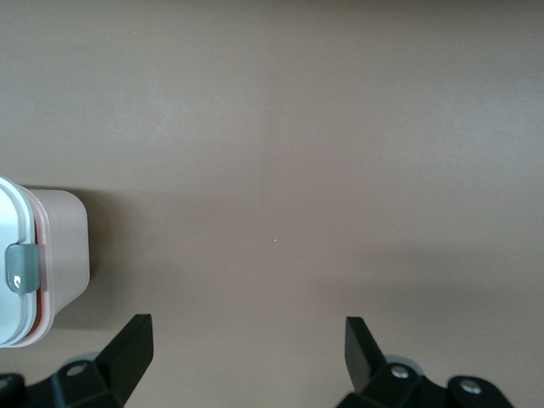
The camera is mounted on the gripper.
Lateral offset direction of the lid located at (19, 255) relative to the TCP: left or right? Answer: left
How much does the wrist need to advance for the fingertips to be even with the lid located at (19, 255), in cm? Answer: roughly 26.3 centimetres
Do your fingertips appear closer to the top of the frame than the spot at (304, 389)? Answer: yes
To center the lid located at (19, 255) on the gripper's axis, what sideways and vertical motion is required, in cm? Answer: left 31.9 centimetres; down 3.6 centimetres
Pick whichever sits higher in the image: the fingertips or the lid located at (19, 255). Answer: the lid located at (19, 255)
